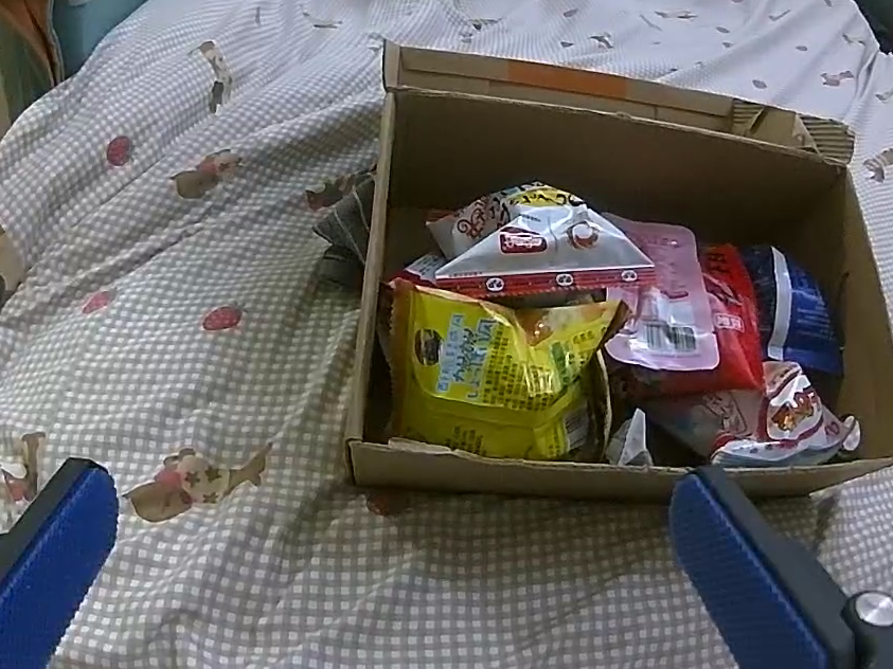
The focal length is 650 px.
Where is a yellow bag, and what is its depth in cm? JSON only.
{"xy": [484, 378], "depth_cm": 25.5}
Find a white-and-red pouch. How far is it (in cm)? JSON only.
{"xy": [525, 239], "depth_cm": 28.4}
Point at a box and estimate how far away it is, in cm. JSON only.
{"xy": [467, 125], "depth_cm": 33.7}
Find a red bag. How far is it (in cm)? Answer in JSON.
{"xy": [737, 368], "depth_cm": 28.9}
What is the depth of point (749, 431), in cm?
28.2
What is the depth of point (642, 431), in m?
0.270
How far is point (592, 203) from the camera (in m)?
0.387
